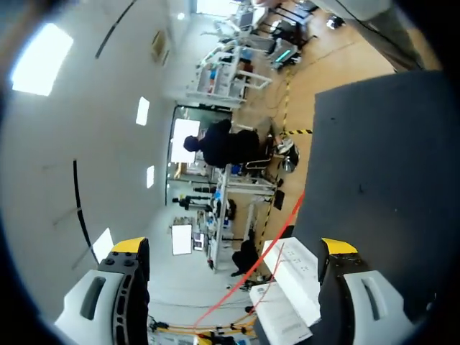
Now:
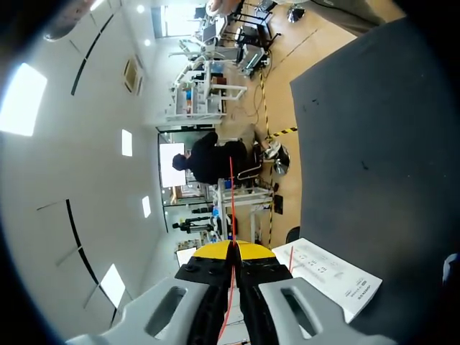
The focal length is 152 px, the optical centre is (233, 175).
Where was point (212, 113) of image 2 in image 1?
[232, 97]
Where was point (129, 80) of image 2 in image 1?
[156, 51]
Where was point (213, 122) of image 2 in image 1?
[231, 106]
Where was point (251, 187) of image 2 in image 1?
[256, 177]
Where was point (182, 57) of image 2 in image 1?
[214, 37]
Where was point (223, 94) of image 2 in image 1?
[247, 81]
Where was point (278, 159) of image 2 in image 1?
[288, 157]
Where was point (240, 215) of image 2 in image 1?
[240, 203]
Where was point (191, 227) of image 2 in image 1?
[190, 204]
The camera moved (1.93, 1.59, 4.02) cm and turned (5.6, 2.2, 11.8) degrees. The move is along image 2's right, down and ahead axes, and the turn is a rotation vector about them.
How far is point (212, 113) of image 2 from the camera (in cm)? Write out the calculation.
In image 1: (232, 97)
Lens distortion: too large to triangulate
Estimated depth ≈ 407.4 cm
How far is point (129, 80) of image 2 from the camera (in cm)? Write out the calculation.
In image 1: (156, 51)
Lens distortion: too large to triangulate
Estimated depth ≈ 241.0 cm
